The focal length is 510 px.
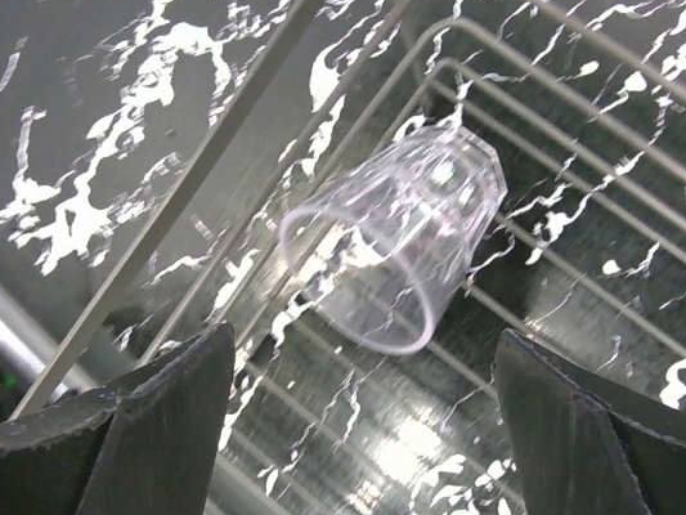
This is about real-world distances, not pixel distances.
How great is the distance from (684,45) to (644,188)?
64 mm

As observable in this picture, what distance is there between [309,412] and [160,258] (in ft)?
0.371

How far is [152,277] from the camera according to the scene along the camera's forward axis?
272mm

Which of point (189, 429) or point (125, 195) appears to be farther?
point (125, 195)

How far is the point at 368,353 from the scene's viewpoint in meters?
0.245

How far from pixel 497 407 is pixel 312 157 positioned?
15.0 cm

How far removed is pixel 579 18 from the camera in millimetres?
224

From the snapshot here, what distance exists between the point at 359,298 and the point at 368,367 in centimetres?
3.4

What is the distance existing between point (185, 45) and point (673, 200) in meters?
0.248

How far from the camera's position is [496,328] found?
0.231 metres

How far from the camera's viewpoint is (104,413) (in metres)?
0.086

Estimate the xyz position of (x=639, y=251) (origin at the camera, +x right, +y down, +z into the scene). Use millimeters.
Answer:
(132, -3, 218)

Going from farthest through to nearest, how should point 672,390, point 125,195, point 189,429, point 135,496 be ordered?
point 125,195, point 672,390, point 189,429, point 135,496

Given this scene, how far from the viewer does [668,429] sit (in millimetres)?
72

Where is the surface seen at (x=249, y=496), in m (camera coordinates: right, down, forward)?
(-0.049, 0.124, 0.259)

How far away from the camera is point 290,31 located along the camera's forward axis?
0.255 m

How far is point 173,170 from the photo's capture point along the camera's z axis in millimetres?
270

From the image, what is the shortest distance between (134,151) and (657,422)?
269 mm

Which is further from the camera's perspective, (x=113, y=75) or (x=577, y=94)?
(x=113, y=75)

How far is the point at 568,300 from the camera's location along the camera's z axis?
0.224 m

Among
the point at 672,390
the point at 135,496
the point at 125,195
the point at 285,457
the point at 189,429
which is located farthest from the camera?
the point at 125,195

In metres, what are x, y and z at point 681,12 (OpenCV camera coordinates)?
(0.148, -0.107, 0.215)

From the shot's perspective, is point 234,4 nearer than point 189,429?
No
